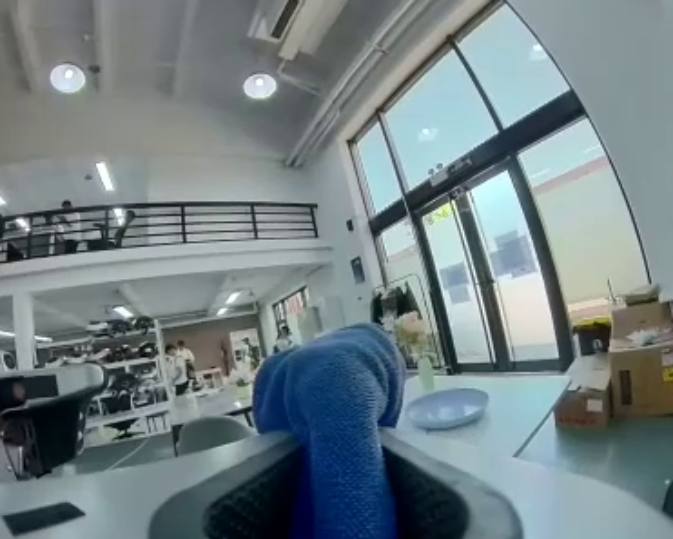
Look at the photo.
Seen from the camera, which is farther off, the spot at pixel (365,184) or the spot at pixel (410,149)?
spot at pixel (365,184)
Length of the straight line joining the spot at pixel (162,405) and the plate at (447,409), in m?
4.23
